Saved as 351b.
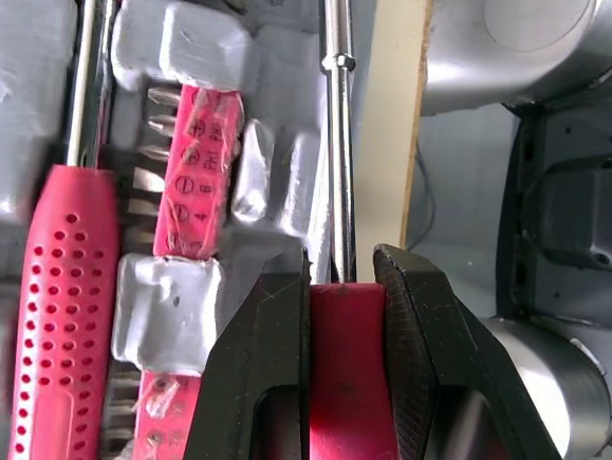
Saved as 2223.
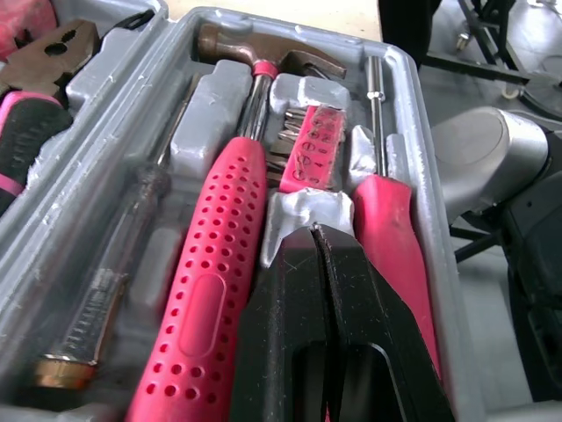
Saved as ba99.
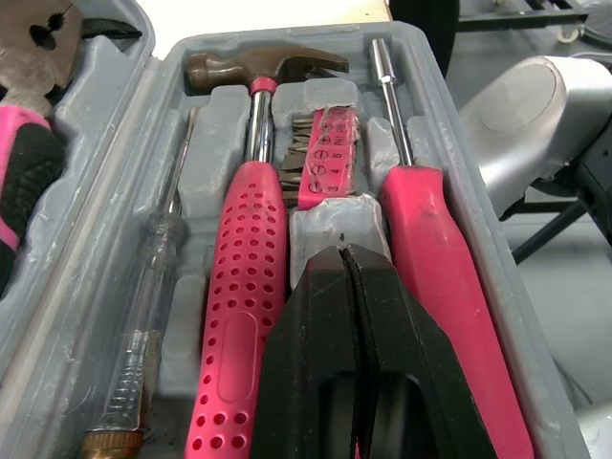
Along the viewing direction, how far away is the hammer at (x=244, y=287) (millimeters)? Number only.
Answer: 96
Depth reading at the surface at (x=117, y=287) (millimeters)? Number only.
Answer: 109
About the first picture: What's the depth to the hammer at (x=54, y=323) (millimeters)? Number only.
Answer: 104
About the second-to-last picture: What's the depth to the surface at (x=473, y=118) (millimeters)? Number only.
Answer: 297
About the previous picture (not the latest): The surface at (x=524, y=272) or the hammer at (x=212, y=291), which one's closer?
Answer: hammer at (x=212, y=291)
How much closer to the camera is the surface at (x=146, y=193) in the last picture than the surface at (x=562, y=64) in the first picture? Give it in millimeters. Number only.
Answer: 98
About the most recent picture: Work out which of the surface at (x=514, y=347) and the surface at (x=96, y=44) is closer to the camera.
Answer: surface at (x=514, y=347)
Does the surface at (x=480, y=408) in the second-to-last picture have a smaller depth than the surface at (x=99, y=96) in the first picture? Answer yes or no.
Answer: Yes.
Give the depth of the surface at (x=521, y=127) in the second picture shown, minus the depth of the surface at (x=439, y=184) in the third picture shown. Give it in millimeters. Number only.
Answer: 146
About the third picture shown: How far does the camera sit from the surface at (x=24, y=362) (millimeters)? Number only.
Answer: 92
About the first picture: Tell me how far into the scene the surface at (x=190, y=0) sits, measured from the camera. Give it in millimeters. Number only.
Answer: 116
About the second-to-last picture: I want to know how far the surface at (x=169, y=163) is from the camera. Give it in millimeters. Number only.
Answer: 125
